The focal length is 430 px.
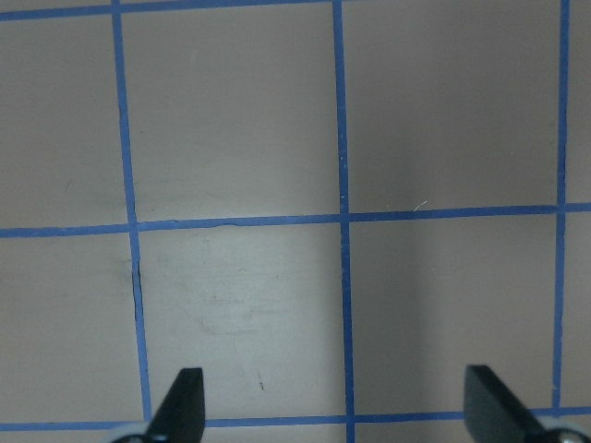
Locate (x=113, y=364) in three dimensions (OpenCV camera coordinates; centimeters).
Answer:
(-22.0, 16.9, 50.3)

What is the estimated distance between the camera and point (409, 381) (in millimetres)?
498

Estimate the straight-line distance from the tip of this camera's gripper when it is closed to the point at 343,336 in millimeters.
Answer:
345

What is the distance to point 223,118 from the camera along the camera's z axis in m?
0.473

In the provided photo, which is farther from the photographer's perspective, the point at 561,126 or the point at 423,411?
the point at 423,411

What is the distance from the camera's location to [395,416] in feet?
1.650

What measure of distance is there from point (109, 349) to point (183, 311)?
10.0cm

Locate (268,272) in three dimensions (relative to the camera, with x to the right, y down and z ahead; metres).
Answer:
(-0.036, 0.060, 0.489)

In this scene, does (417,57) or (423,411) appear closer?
(417,57)

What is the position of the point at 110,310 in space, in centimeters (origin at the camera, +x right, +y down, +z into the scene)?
(-22.0, 10.5, 49.6)

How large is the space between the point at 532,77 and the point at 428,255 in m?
0.223

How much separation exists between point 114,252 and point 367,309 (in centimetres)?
29.8

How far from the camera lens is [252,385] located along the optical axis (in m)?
0.502

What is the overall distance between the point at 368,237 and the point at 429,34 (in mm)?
230

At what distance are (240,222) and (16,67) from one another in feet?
0.991

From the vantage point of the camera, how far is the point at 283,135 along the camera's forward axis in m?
0.474

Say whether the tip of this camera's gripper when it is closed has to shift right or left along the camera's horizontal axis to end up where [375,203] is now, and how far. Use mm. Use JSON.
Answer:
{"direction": "right", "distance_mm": 73}

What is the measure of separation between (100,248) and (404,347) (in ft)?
1.210

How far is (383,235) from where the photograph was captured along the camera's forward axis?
48.2 centimetres

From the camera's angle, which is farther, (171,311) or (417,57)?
(171,311)

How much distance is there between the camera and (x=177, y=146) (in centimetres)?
47.7

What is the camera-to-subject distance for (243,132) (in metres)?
0.474

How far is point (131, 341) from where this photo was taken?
0.500 meters

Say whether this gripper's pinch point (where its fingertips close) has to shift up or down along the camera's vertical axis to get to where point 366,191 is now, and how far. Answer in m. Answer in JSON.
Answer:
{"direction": "up", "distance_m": 0.091}

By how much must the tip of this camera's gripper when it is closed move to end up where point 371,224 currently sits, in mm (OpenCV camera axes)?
(69, -54, 321)
